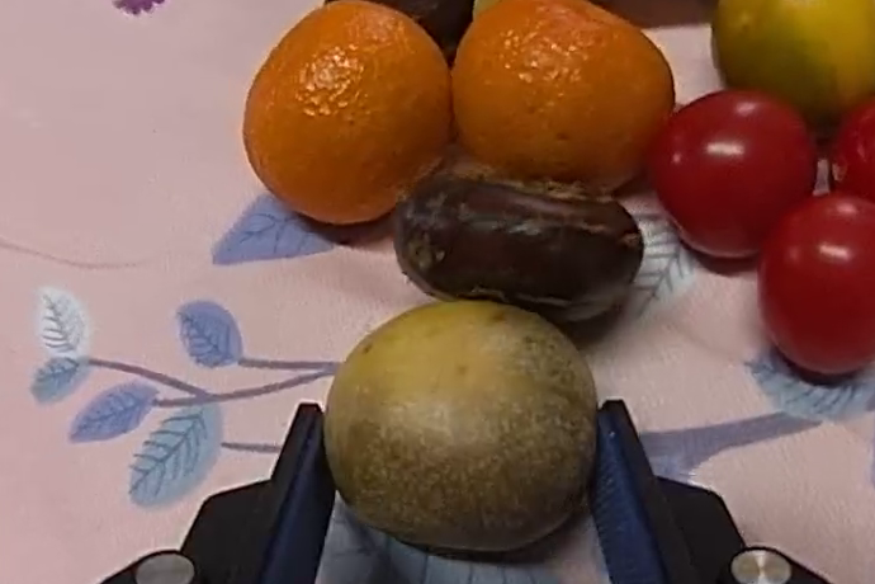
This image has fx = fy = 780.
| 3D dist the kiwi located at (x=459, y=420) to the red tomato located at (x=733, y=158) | 6.7 centimeters |
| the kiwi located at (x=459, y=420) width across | 3.8 centimeters |
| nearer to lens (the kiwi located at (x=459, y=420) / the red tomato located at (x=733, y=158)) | the kiwi |
